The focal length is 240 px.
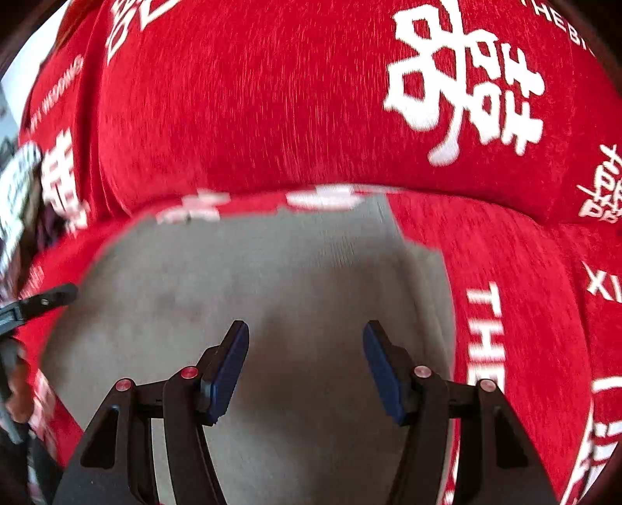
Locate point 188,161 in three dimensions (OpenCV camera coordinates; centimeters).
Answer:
(-14.9, -13.3, 26.1)

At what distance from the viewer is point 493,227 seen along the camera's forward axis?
20.4cm

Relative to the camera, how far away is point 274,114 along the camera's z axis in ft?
0.655

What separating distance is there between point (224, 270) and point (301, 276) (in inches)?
2.91

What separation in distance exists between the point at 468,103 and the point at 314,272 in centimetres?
21.3

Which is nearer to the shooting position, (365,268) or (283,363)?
(283,363)

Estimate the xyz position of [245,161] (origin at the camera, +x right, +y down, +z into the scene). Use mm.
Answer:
(-68, -120, 253)

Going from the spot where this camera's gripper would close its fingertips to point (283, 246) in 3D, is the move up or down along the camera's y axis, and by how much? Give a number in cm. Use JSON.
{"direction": "up", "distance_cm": 5.4}

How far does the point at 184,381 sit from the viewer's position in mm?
69

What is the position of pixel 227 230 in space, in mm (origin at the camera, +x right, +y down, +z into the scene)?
(-86, -39, 256)

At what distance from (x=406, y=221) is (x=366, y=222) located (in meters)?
0.053

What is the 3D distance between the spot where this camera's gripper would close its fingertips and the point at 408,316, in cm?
7.0

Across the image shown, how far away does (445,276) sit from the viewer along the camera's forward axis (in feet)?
0.522

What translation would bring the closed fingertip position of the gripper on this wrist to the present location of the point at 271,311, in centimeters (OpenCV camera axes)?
(-2.6, -0.2, 4.5)

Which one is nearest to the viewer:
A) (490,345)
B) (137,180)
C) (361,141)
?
(490,345)

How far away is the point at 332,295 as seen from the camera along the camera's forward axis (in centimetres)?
17.3

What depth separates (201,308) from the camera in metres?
0.188

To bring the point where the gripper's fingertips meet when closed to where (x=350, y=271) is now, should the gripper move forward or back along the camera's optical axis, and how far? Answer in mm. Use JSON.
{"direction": "forward", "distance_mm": 53}

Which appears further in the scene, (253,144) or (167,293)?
(253,144)

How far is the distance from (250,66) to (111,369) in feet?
1.052

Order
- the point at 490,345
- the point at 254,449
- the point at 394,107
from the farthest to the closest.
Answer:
the point at 394,107 > the point at 490,345 > the point at 254,449

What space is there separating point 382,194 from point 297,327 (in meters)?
0.191

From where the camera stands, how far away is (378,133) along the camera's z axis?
19.4cm

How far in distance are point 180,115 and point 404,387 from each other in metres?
0.314

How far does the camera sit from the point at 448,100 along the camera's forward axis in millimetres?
147

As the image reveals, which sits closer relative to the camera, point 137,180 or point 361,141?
point 361,141

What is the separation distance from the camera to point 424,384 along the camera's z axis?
6.6cm
